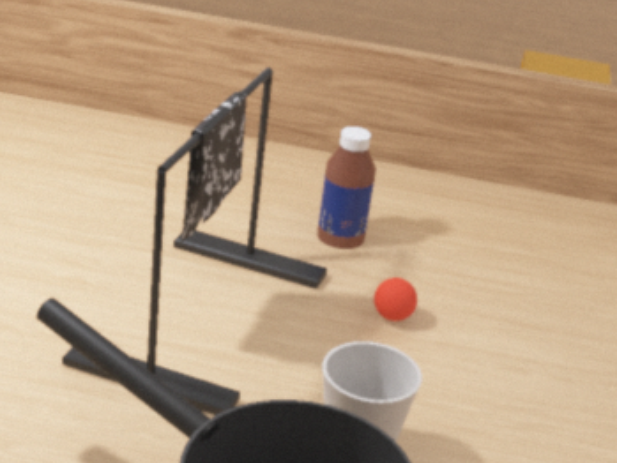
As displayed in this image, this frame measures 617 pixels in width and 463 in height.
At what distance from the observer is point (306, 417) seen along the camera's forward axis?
94.0 cm

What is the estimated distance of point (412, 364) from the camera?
102.1 cm

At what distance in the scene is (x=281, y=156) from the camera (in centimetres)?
149.2

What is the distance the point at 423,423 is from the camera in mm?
1080

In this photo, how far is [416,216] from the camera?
4.597ft

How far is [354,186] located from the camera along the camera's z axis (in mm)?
1283

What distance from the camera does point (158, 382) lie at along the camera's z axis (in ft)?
3.017

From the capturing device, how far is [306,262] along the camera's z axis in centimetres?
126.7

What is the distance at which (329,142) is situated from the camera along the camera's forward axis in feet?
4.951
